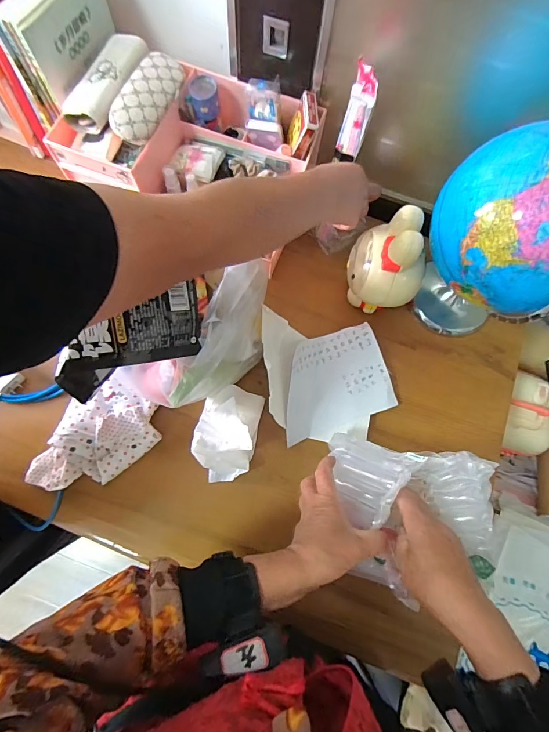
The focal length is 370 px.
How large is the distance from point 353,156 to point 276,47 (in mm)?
185

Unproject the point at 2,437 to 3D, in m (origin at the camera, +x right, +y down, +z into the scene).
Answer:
(-0.430, 0.112, 0.592)

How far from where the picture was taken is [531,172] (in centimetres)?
38.8

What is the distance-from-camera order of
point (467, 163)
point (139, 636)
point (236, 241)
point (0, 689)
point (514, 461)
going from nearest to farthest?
point (0, 689), point (139, 636), point (236, 241), point (467, 163), point (514, 461)

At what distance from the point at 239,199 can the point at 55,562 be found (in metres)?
0.926

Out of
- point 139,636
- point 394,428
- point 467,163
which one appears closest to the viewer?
point 139,636

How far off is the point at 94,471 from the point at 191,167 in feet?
1.613

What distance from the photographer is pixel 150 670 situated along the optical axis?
0.298m

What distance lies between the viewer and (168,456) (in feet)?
1.912

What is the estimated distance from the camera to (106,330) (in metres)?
0.409

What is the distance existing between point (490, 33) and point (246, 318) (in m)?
0.518

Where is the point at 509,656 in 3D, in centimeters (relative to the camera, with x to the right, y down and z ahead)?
(19.3, 23.9, 30.8)

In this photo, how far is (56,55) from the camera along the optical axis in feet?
1.788

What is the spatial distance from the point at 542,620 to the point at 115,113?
1.037 m

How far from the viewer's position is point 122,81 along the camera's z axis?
549mm

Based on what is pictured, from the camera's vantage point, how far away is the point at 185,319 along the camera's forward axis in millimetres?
463

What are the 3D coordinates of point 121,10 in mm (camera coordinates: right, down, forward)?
(-247, -572, 603)

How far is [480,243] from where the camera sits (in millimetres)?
428

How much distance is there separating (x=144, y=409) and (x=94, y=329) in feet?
0.627

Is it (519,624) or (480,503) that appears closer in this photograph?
(480,503)

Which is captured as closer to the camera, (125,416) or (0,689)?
(0,689)

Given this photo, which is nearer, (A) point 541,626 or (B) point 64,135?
(B) point 64,135

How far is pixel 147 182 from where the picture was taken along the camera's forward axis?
0.574 meters
